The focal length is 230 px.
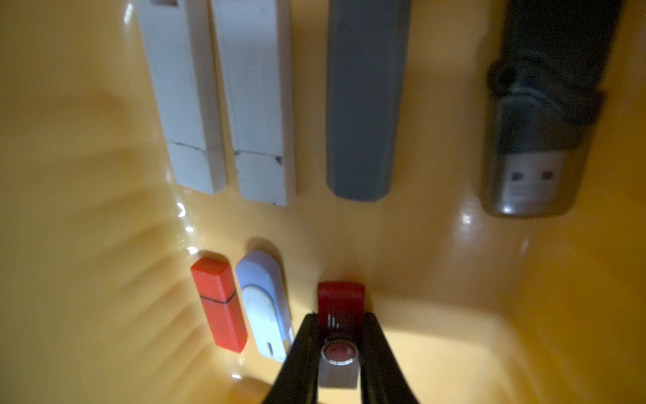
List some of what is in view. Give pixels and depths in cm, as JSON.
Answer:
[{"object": "storage box", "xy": [69, 209], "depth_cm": 6.2}, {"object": "red usb flash drive", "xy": [341, 297], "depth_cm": 8.1}]

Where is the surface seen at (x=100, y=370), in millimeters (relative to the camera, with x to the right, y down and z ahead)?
(-78, 54, 77)

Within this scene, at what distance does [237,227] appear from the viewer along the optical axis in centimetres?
9.0

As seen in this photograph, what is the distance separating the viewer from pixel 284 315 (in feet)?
0.305

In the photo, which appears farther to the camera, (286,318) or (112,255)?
(286,318)

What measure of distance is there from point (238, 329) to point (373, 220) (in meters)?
0.085

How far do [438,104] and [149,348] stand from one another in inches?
5.25

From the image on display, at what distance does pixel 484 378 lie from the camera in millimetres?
89

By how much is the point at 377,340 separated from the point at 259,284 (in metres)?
0.046

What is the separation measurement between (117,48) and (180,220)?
5.7 cm

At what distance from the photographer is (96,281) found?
0.071 meters

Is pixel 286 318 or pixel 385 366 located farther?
pixel 286 318

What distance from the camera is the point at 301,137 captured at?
0.069 meters

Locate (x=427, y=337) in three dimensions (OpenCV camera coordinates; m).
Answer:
(0.039, 0.051, 0.089)

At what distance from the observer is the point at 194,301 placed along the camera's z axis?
0.360 ft

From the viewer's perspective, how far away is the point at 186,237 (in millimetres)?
98

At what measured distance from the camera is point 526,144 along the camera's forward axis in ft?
0.174
